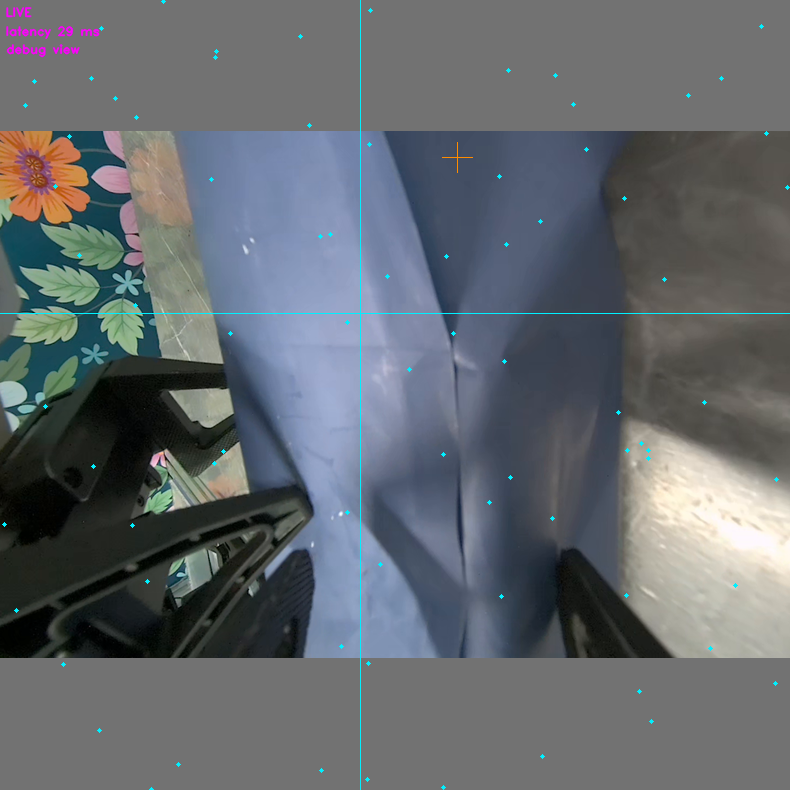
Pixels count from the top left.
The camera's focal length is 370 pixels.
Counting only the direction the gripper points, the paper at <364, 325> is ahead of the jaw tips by 1 centimetre.
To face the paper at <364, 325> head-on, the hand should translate 1 centimetre to the left and 6 centimetres up.
